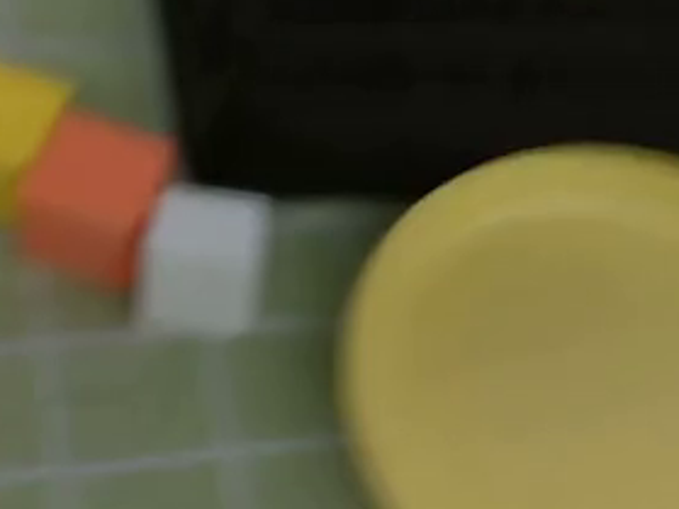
Prompt: If the robot grabbed at the view's centre and missed the yellow plate near (624, 390), on which side of the yellow plate near (624, 390) did that attempt land, left or right?
A) left B) right
Response: A

Prompt: From the camera's view, is it untrue that the orange block near (88, 193) is not to the left of the white cube near (208, 237)?
A) no B) yes
Response: B

Prompt: If the arm picks up objects in order from the left of the image to the right, which does it grab first, the white cube near (208, 237) or the orange block near (88, 193)?
A) the white cube B) the orange block
Response: B

